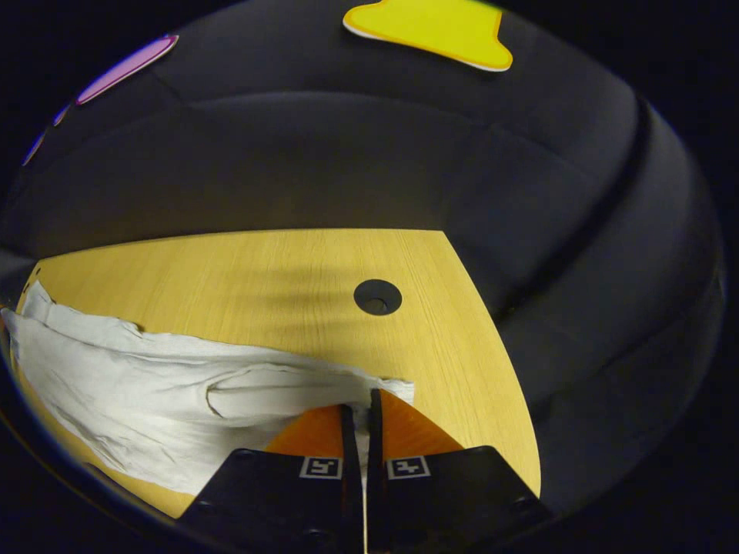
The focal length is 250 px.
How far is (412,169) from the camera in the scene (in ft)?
0.79

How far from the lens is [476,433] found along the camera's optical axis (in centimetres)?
14.0

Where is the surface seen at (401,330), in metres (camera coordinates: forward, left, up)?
(0.217, -0.029, -0.055)

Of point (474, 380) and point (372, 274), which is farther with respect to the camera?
point (372, 274)

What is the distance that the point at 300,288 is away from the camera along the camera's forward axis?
238 mm

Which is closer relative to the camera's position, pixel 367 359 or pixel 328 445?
pixel 328 445

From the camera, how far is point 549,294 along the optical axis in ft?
1.15

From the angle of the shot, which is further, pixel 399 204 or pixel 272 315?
pixel 399 204

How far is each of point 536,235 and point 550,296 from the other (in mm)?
127

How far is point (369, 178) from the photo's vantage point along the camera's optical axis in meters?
0.25

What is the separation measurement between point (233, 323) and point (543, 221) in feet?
1.41

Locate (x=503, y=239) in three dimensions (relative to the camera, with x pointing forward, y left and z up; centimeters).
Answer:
(33.0, -20.2, 6.5)

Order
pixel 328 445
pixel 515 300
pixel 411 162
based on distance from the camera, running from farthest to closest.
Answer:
pixel 515 300 → pixel 411 162 → pixel 328 445

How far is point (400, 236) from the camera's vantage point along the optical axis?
32.2 centimetres

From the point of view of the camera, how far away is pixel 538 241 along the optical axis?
1.081ft

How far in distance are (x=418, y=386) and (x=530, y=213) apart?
30.5 cm

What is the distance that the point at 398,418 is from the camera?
0.10 m

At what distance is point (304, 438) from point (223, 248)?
27.3 cm

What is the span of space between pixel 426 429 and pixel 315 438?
0.149ft

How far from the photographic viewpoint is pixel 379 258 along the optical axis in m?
0.28

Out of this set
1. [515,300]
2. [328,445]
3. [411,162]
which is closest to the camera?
[328,445]

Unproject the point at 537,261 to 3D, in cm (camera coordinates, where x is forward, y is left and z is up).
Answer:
(35.8, -29.5, 3.3)

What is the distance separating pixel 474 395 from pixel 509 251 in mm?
273
